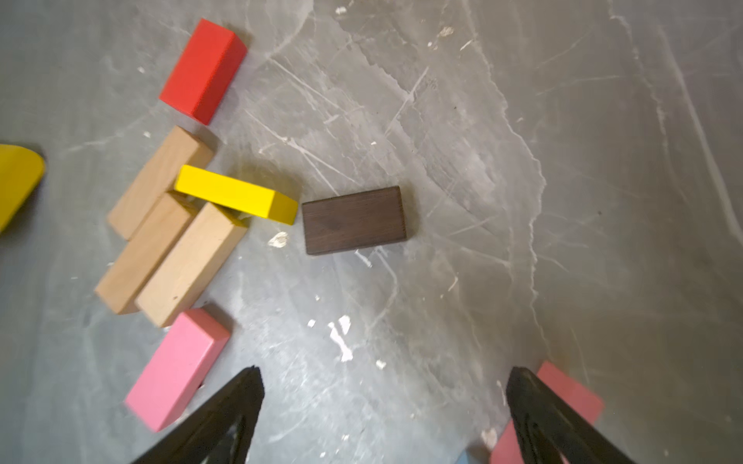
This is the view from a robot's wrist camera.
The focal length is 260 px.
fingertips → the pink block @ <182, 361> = 13.4 centimeters.
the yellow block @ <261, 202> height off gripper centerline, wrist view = Up 3.7 centimeters.
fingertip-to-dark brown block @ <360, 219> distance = 8.3 centimeters.
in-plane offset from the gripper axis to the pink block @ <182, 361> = Left 11.8 centimeters and down 4.5 centimeters.
